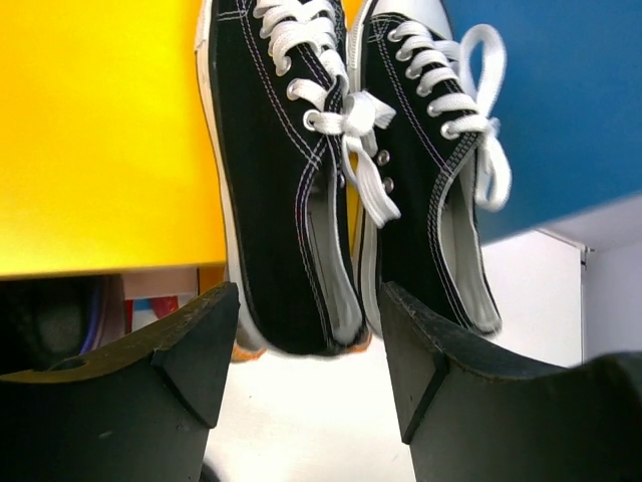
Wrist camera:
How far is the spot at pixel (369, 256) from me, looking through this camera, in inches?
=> It's roughly 8.3 inches from the lens.
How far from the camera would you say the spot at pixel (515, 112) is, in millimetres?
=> Looks like 249 millimetres.
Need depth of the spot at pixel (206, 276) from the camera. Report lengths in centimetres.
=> 29.7 centimetres or so.
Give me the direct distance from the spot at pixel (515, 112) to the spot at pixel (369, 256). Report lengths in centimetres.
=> Looks like 13.8 centimetres.
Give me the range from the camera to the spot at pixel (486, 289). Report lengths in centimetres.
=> Looks like 18.7 centimetres.
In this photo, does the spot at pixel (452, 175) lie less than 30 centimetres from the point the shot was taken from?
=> Yes.
